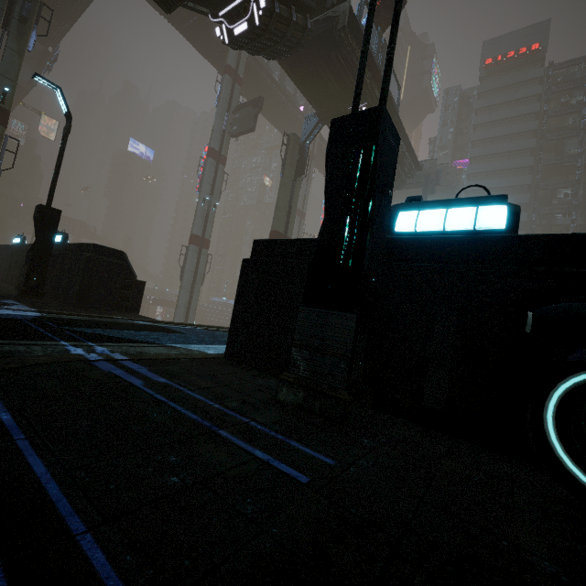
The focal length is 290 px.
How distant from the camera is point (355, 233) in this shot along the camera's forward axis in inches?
125

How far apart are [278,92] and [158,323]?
1614 inches

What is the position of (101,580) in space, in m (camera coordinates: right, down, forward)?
(-0.56, 0.85, 0.86)

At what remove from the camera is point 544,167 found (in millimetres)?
46906

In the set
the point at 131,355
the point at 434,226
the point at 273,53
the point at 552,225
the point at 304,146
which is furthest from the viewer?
the point at 552,225

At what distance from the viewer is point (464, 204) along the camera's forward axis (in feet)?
10.3

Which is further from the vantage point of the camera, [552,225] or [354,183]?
[552,225]

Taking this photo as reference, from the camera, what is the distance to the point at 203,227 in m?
29.5

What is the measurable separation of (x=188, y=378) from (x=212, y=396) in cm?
62

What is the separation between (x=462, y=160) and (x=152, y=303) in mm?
66932

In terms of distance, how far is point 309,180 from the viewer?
43.5 m

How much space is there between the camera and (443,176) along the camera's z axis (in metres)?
40.2

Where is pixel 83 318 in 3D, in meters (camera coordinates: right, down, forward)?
(-4.76, 0.57, 6.67)

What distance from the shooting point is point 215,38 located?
32.0 m

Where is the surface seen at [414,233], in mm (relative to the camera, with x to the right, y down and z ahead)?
(1398, -691, 3377)

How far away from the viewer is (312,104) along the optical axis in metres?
23.1

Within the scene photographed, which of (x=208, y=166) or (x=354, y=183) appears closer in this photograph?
(x=354, y=183)

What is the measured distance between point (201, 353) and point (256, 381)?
147cm

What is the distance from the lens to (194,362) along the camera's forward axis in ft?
13.4

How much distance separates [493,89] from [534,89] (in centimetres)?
602

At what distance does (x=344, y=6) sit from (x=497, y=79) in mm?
52209

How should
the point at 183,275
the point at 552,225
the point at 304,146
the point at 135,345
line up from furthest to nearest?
1. the point at 552,225
2. the point at 183,275
3. the point at 304,146
4. the point at 135,345

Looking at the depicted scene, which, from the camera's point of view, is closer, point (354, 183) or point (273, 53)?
point (354, 183)
